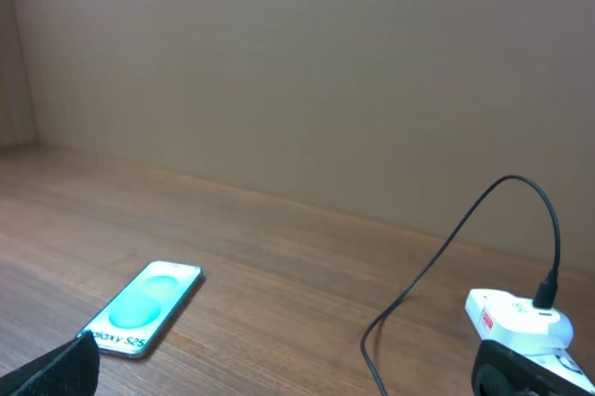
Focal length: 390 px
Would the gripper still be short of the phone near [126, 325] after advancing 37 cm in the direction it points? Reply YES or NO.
NO

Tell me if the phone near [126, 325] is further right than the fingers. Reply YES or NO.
NO

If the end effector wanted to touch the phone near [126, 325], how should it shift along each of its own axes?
15.3 cm left, 17.6 cm down, 21.7 cm forward

